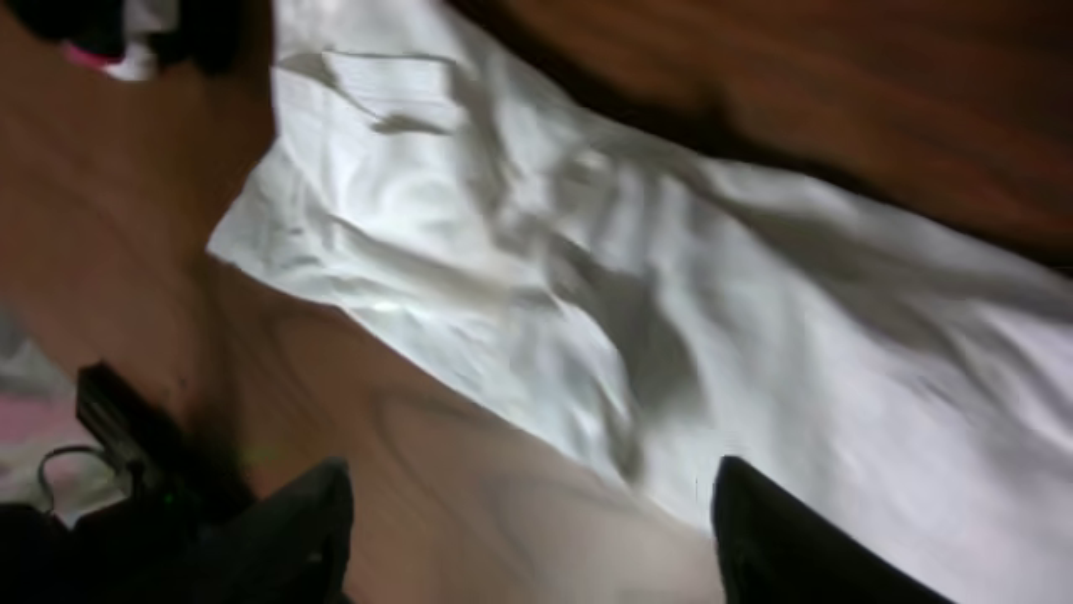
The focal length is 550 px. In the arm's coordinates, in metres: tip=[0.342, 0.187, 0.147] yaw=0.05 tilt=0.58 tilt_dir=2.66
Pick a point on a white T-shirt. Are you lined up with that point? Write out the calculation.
White T-shirt: pixel (706, 319)
Where the gripper would land: (701, 349)
Gap right in the image ≈ 0.002 m
Gap up in the image ≈ 0.012 m
Image right, in the arm's axes = (cos(yaw), sin(yaw)) = (cos(0.05), sin(0.05)) = (0.999, 0.050)
Image up, in the arm's axes = (-sin(yaw), cos(yaw)) = (-0.050, 0.999)
Move = gap right · image right + gap up · image up = 0.002 · (0.999, 0.050) + 0.012 · (-0.050, 0.999) = (0.001, 0.012) m
New position = tip + move = (0.342, 0.187) + (0.001, 0.012) = (0.343, 0.199) m
Length of the move = √(0.001² + 0.012²) = 0.012 m
Lined up (within 0.02 m)? 0.012 < 0.02, so yes
